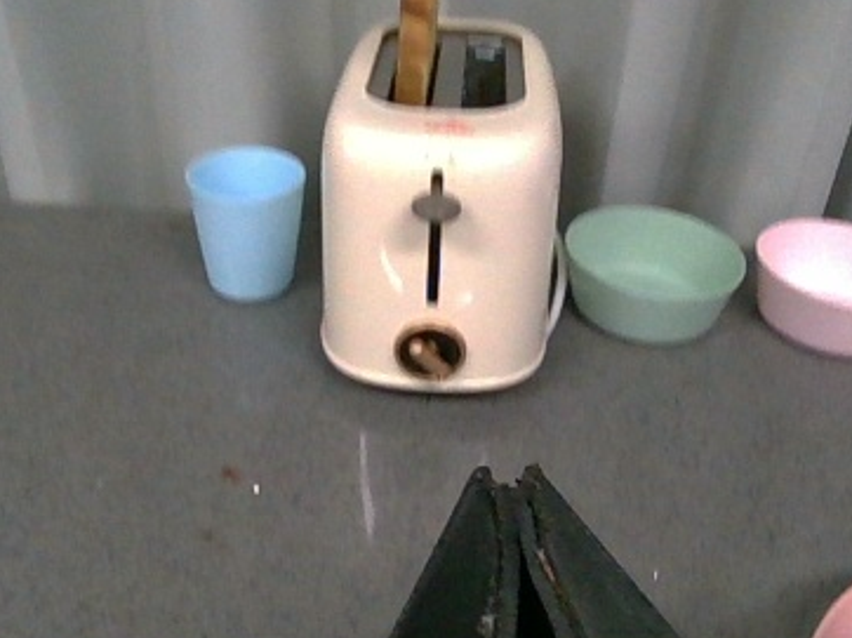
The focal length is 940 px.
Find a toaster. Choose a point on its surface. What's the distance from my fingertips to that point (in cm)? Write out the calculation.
Where the fingertips would meet: pixel (490, 501), depth: about 10.2 cm
Toaster: pixel (443, 278), depth: about 49.4 cm
Forward = object depth - fingertip depth = 49.4 - 10.2 = 39.2 cm
Right of the fingertips: about 1.0 cm
Down from the fingertips: about -3.4 cm
Distance = sqrt(forward^2 + right^2 + down^2) = sqrt(39.2^2 + 1.0^2 + (-3.4)^2) = 39.4 cm
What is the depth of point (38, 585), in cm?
42.9
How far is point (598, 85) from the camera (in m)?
0.683
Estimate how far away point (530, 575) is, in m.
0.080
